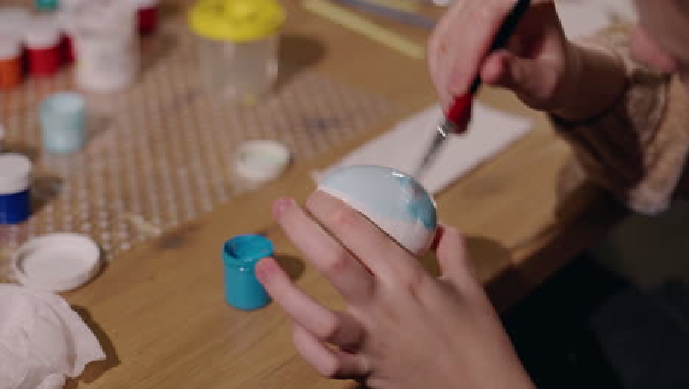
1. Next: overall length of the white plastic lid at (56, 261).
5 centimeters
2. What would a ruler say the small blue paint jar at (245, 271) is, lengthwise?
4 centimeters
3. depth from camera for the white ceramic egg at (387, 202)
59 centimeters
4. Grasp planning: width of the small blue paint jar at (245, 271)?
3 centimeters
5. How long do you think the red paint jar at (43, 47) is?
4 centimeters
